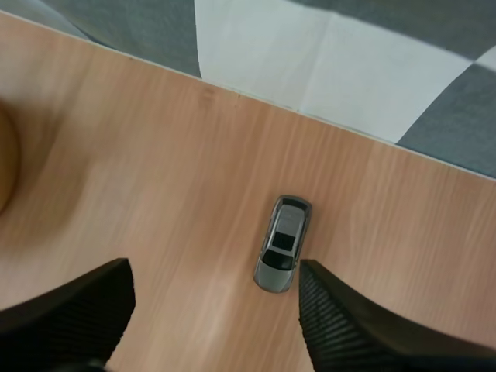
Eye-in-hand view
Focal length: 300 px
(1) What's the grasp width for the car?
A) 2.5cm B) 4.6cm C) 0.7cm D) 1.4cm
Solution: A
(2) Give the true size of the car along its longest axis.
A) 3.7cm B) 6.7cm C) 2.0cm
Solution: B
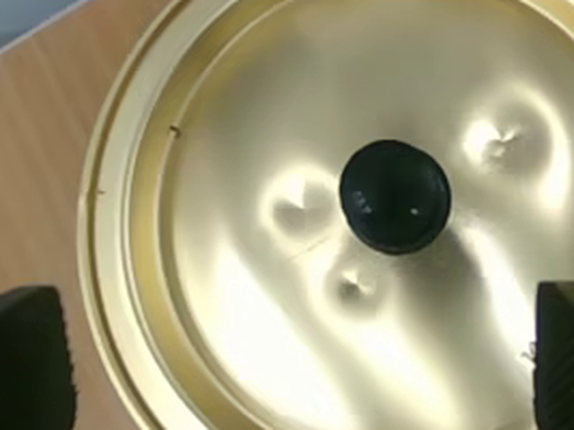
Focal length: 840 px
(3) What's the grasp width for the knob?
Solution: 2.6cm
